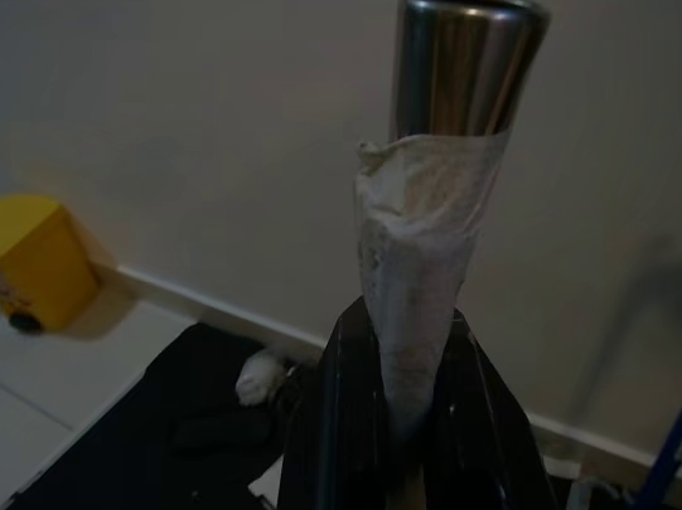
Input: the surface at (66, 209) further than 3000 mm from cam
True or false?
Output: false
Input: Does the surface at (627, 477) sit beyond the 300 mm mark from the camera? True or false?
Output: true
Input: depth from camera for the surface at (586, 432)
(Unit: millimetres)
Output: 708
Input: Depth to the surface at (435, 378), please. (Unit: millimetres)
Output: 69
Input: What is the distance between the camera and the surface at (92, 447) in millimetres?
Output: 851
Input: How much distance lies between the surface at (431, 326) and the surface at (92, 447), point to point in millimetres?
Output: 952
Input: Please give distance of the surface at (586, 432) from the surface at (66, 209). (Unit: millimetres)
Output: 1044
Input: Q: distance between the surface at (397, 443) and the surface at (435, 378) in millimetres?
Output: 11
